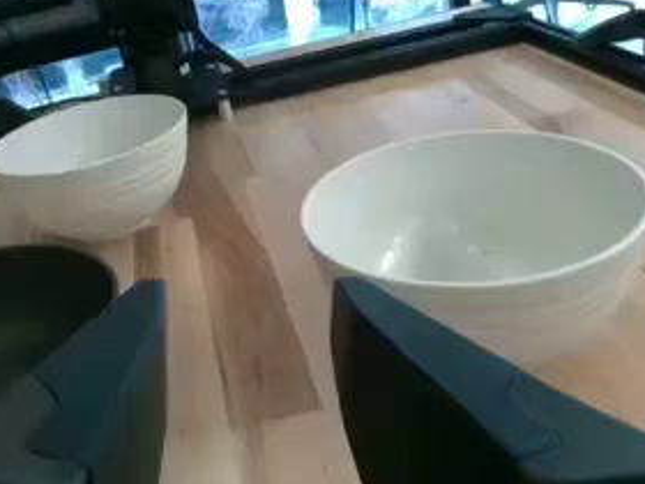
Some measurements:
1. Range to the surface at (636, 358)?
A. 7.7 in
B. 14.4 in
B
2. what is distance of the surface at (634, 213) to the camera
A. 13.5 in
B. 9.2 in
A
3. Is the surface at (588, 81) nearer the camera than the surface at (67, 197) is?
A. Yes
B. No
B
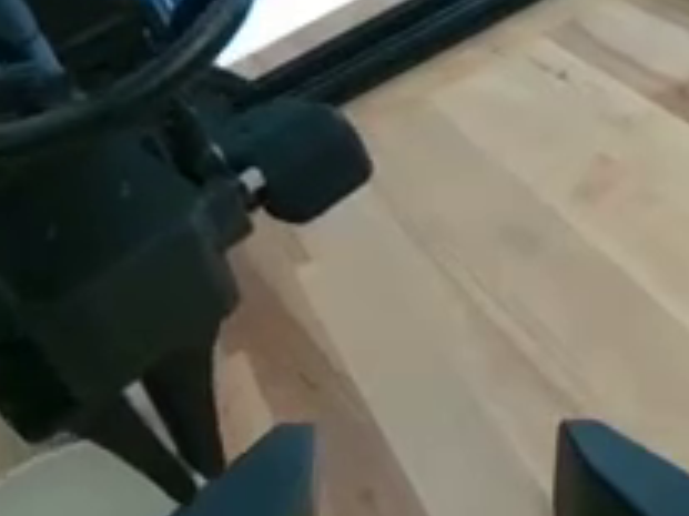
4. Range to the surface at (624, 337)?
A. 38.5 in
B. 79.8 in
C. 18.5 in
C
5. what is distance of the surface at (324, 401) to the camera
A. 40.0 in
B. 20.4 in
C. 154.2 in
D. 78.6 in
B
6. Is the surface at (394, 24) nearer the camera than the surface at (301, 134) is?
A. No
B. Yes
A
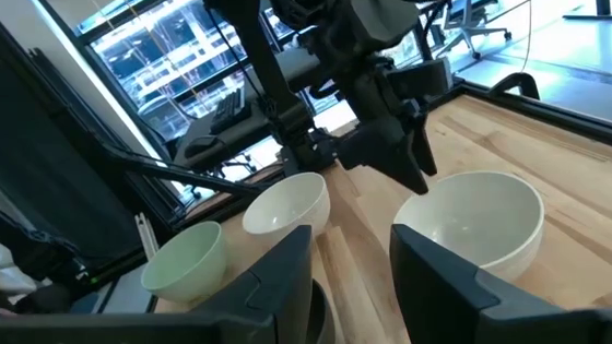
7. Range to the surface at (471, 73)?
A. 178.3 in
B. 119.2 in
B
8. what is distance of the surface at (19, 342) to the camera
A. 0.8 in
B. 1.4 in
B
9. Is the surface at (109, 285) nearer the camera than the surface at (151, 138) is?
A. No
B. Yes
B
